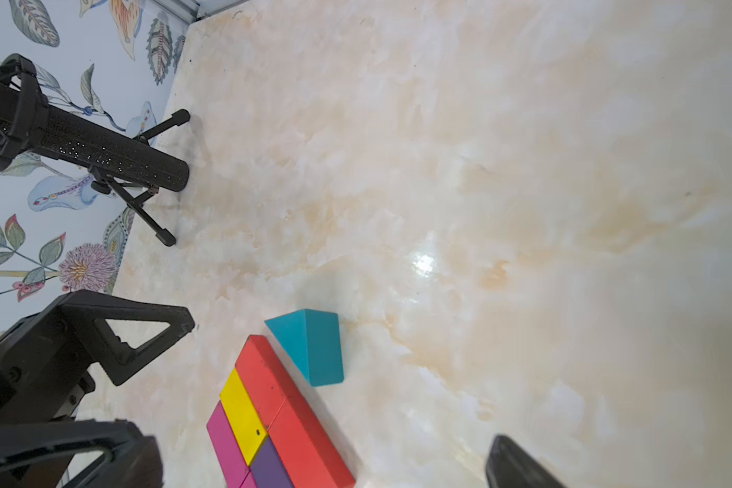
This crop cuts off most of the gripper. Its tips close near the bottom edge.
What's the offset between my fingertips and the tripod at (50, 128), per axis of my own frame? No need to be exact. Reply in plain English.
In the end effector's own frame, reaching the tripod at (50, 128) takes a move of 25 cm left, 5 cm up and 27 cm forward.
